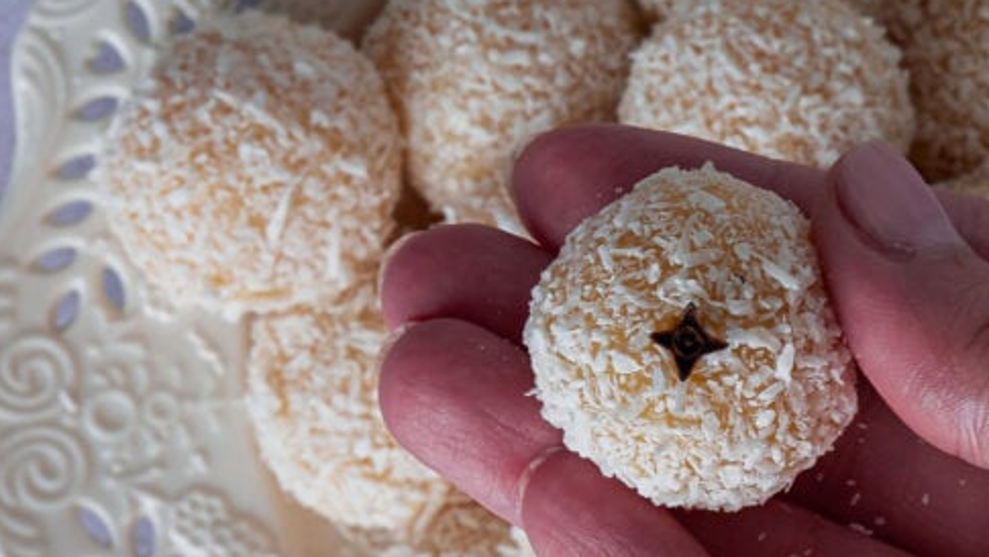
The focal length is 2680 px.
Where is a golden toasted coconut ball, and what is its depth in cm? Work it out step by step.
Location: (694, 343)
Opposite edges: (622, 196), (769, 496)
Apparent size = √((769 - 622)² + (496 - 196)²) = 334 px
True size ≈ 3.4 cm
Depth = focal length × true size / apparent size = 2680 × 3.4 / 334 = 27.3 cm
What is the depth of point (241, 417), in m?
0.358
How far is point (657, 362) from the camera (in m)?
0.269
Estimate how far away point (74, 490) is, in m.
0.354
